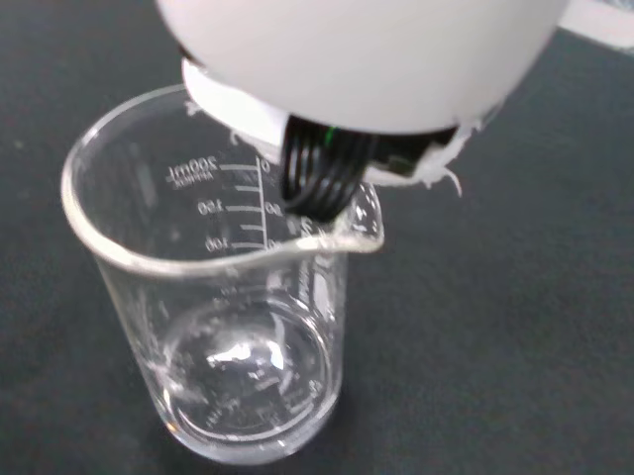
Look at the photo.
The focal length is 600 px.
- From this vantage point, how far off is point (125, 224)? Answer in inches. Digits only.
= 6.5
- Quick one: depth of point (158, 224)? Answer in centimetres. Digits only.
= 18.1
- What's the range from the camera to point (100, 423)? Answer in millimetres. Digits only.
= 199
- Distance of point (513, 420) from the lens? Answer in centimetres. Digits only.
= 20.2
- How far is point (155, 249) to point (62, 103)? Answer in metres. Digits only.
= 0.176
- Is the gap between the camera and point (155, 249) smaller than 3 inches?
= no
